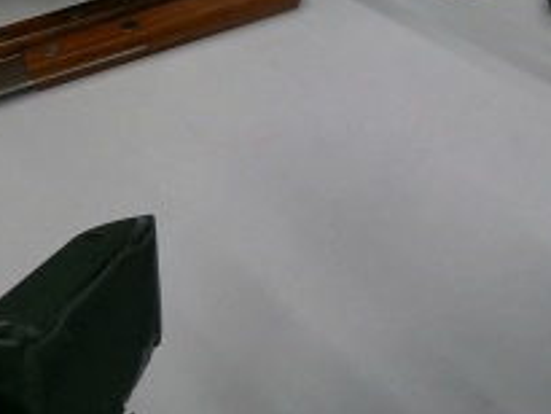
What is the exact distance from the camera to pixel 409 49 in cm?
19.6

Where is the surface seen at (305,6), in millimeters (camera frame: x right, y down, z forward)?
(11, -75, 218)

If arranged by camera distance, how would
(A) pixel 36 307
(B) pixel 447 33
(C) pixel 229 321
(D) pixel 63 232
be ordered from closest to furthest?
(A) pixel 36 307 → (C) pixel 229 321 → (D) pixel 63 232 → (B) pixel 447 33

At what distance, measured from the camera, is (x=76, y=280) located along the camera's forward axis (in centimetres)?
7.4

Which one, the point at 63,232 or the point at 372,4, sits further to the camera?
the point at 372,4

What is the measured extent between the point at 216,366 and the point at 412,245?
0.06 m

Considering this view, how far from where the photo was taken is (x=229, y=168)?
0.17 metres

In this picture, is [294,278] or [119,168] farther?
[119,168]

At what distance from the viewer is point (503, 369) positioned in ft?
0.41

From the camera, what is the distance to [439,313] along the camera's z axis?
137 millimetres

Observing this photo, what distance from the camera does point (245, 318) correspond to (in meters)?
0.14

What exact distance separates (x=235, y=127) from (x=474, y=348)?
0.318 ft

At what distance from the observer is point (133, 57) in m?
0.21

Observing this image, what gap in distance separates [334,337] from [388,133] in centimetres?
6.8

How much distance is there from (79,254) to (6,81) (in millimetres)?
142

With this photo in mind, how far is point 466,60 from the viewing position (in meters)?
0.19

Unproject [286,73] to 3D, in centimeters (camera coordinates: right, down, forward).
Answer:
(0.4, -4.5, 19.6)

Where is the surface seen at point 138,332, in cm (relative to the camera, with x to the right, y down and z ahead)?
(-1.9, 1.8, 8.4)

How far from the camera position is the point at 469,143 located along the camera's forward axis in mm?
168

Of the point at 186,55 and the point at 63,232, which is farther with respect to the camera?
the point at 186,55

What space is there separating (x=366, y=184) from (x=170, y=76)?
8.1 centimetres

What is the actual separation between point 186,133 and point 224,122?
0.01m

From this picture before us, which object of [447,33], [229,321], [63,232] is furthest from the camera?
[447,33]
